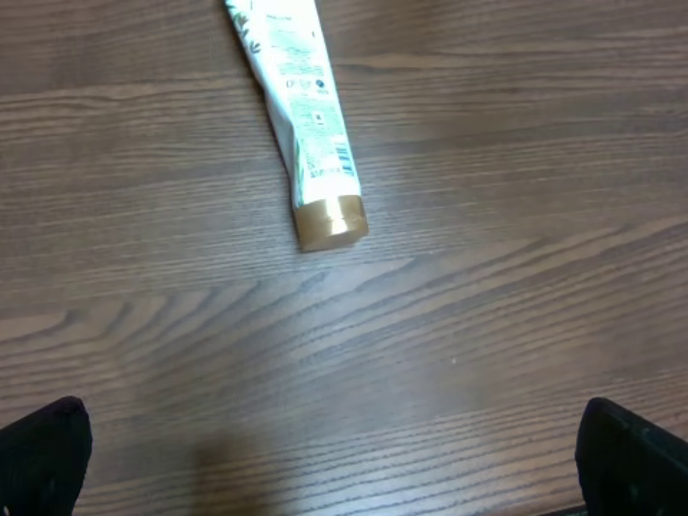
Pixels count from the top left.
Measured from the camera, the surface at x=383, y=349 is 349 mm away.
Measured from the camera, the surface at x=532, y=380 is 364 mm away.
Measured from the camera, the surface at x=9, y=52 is 329 mm away.
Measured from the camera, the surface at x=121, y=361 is 321 mm away.
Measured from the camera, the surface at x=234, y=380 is 331 mm away.
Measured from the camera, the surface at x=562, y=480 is 361 mm away.
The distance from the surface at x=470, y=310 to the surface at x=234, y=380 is 185 mm.
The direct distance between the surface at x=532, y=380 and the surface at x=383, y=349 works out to 120 mm.
